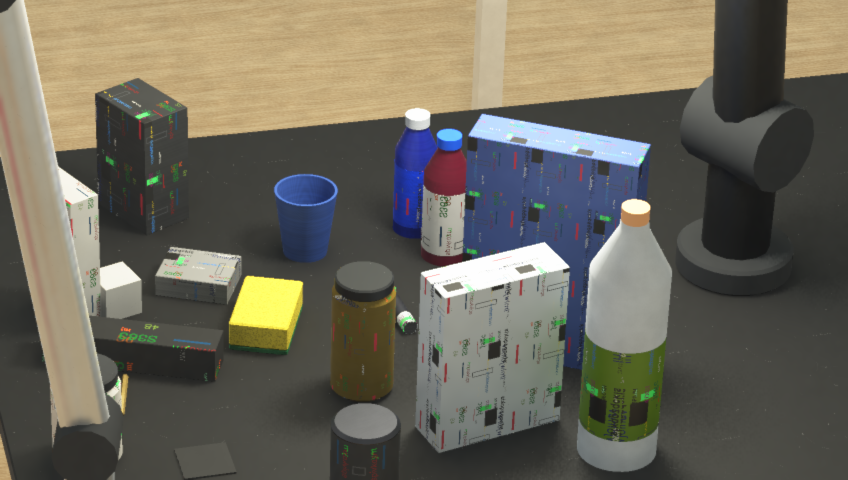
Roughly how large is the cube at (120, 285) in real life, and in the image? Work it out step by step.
Actual size ≈ 6.7 cm
Endpoints: (120, 262), (121, 318)
Size in the image = √((121 − 120)² + (318 − 262)²) = 56 px
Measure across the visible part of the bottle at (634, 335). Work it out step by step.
Actual size ≈ 8.6 cm
Endpoints: (585, 332), (665, 338)
Size in the image = √((665 − 585)² + (338 − 332)²) = 80 px
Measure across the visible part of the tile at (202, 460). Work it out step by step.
Actual size ≈ 5.7 cm
Endpoints: (179, 464), (230, 457)
Size in the image = √((230 − 179)² + (464 − 457)²) = 51 px
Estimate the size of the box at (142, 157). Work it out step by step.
Actual size ≈ 18.7 cm
Endpoints: (141, 80), (143, 232)
Size in the image = √((143 − 141)² + (232 − 80)²) = 152 px
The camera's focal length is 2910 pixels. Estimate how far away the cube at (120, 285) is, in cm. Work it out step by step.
Depth = focal length × actual size / size in the image = 2910 × 6.7 / 56 = 348.2 cm
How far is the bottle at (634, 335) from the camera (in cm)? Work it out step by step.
Depth = focal length × actual size / size in the image = 2910 × 8.6 / 80 = 312.8 cm
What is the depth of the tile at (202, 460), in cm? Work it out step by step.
Depth = focal length × actual size / size in the image = 2910 × 5.7 / 51 = 325.2 cm
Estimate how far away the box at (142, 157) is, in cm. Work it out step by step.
Depth = focal length × actual size / size in the image = 2910 × 18.7 / 152 = 358.0 cm
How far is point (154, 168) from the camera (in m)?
3.548
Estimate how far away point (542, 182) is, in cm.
325.3
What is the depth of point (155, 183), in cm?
356.0
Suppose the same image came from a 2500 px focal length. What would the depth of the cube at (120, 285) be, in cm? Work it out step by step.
Depth = focal length × actual size / size in the image = 2500 × 6.7 / 56 = 299.1 cm
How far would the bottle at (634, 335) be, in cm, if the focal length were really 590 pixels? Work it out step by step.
Depth = focal length × actual size / size in the image = 590 × 8.6 / 80 = 63.4 cm
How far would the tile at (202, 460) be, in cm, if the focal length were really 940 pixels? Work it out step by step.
Depth = focal length × actual size / size in the image = 940 × 5.7 / 51 = 105.1 cm
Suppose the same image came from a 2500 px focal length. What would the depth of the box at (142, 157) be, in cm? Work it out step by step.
Depth = focal length × actual size / size in the image = 2500 × 18.7 / 152 = 307.6 cm
